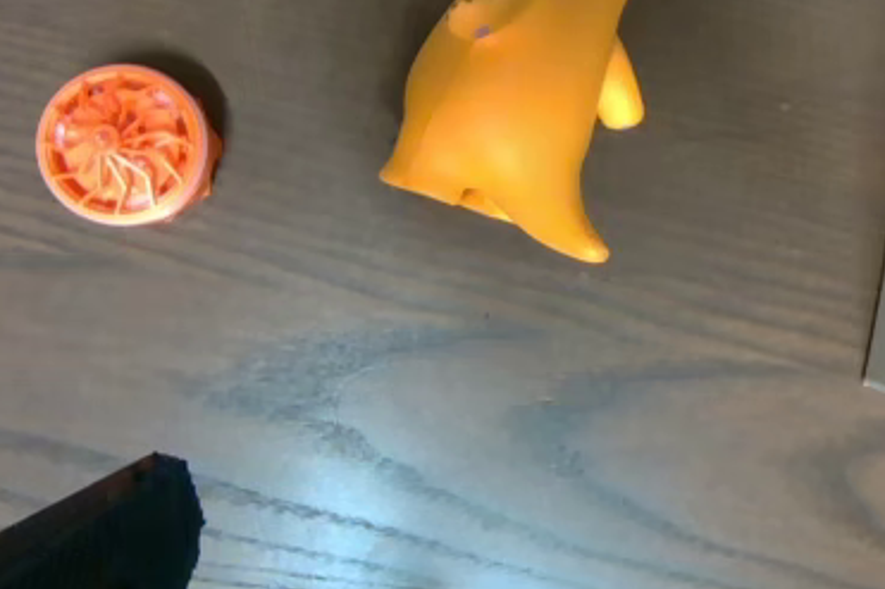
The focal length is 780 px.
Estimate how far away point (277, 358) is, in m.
0.275
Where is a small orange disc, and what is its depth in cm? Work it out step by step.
Position in the image: (130, 149)
Endpoints: (53, 194), (194, 100)
Span in the image = √((194 - 53)² + (194 - 100)²) = 169 px
Physical span ≈ 5.2 cm
Distance = focal length · physical span / span in the image = 780 · 5.2 / 169 = 24.0 cm
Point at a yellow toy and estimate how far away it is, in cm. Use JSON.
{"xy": [523, 67], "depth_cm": 22.0}
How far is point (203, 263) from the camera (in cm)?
27.2
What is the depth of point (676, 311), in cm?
29.3
